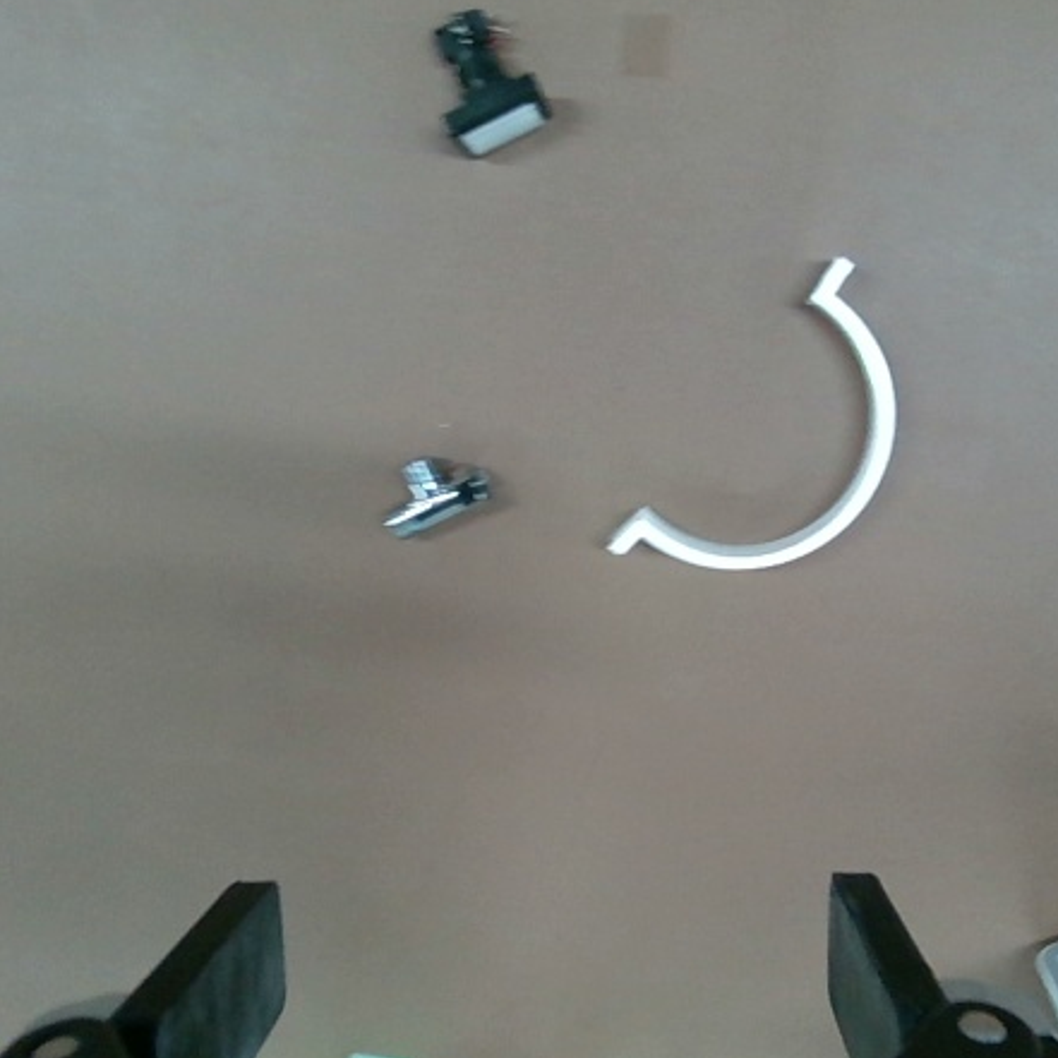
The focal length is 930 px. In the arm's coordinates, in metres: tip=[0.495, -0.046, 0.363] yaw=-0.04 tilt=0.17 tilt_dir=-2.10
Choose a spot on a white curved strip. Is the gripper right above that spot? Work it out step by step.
White curved strip: pixel (646, 526)
Going straight down, the gripper lands at: (651, 506)
Gap right in the image ≈ -0.002 m
Gap up in the image ≈ -0.008 m
Image right, in the arm's axes = (cos(yaw), sin(yaw)) = (cos(-0.04), sin(-0.04)) = (0.999, -0.040)
Image up, in the arm's axes = (-sin(yaw), cos(yaw)) = (0.040, 0.999)
Move = gap right · image right + gap up · image up = -0.002 · (0.999, -0.040) + (-0.008) · (0.040, 0.999) = (-0.002, -0.008) m
New position = tip + move = (0.495, -0.046) + (-0.002, -0.008) = (0.493, -0.054) m
Length of the move = √((-0.002)² + (-0.008)²) = 0.008 m
Lined up (within 0.02 m)? 0.008 < 0.02, so yes
